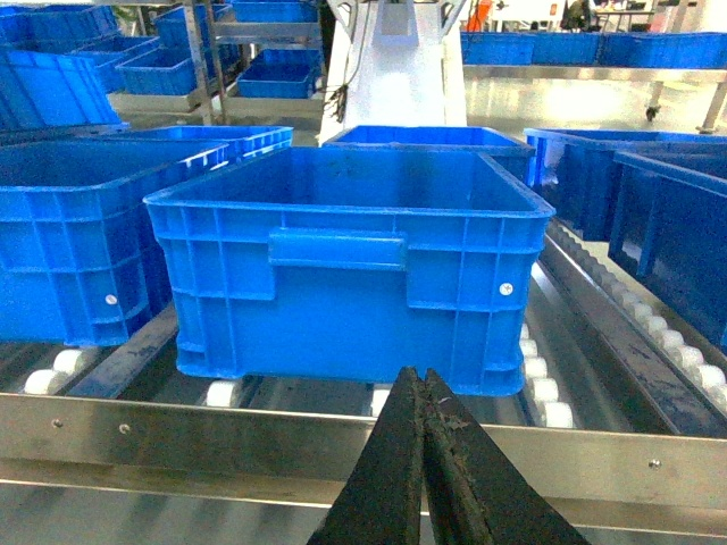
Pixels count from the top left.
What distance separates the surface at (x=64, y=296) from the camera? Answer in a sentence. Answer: From the lens, the surface at (x=64, y=296) is about 0.442 m away.
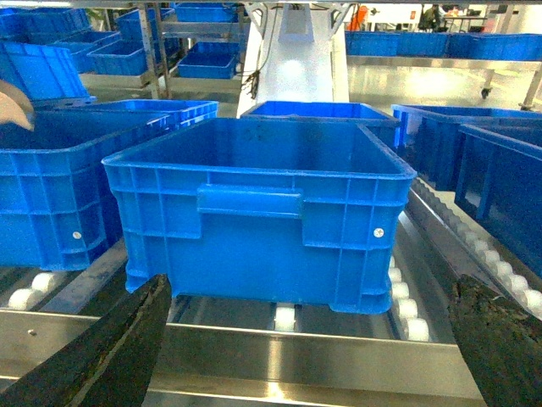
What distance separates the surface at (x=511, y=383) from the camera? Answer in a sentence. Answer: From the lens, the surface at (x=511, y=383) is about 0.077 m away.
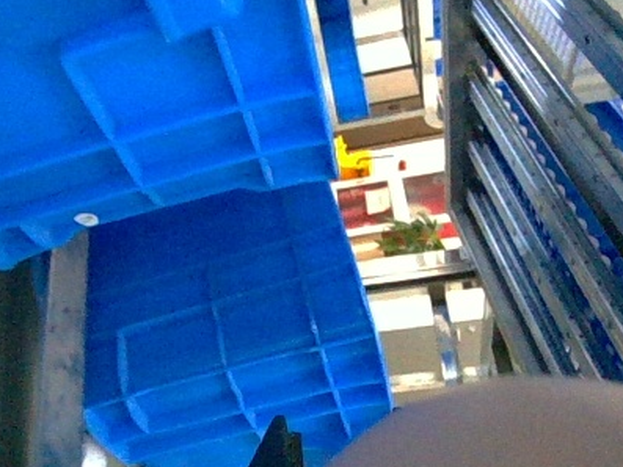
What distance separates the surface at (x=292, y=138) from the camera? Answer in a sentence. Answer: From the lens, the surface at (x=292, y=138) is about 0.244 m away.
